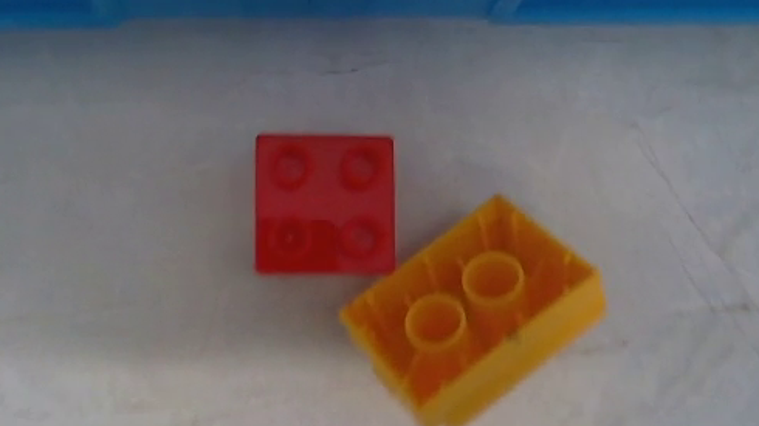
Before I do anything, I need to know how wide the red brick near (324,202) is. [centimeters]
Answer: 3.2 cm
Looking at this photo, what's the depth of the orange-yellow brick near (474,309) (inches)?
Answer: 5.2 in
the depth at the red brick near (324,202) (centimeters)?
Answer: 13.7 cm
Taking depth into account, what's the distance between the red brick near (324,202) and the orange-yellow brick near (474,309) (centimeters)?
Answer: 4.1 cm
